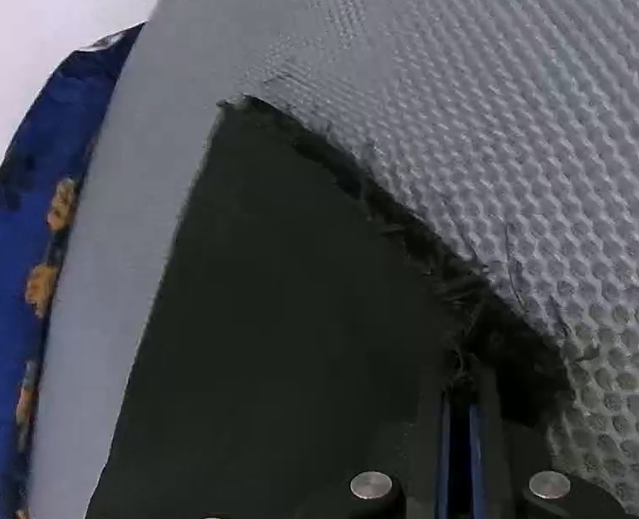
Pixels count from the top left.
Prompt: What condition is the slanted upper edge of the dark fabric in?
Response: It is frayed, with loose threads sticking out.

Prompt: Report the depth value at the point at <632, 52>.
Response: 0.096 metres.

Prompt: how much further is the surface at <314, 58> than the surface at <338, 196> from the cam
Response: 0.042 metres.

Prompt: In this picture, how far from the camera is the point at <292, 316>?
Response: 0.170 metres.

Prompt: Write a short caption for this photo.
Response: Frayed dark cloth on grey textured fabric

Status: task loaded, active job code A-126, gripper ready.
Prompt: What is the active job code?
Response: The active job code is A-126.

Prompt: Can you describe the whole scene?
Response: A piece of dark fabric with a ragged edge lies on a grey surface, part of which has a dimpled, mesh-like texture. Blue material with yellow-orange patterns runs along the left side, and dark gripper parts with round metal fasteners show at the bottom.

